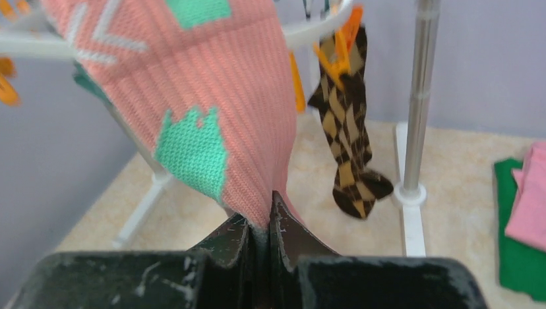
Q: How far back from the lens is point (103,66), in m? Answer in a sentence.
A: Point (103,66) has a depth from the camera of 0.078 m.
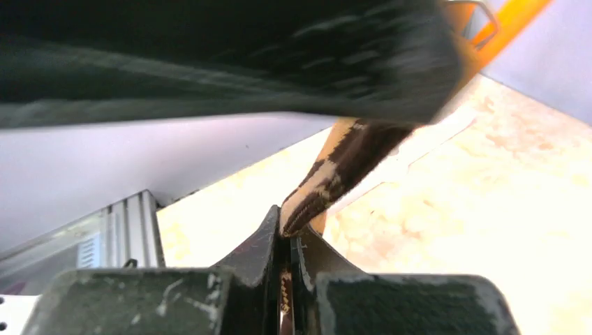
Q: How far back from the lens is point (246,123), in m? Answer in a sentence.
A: Point (246,123) has a depth from the camera of 0.593 m.
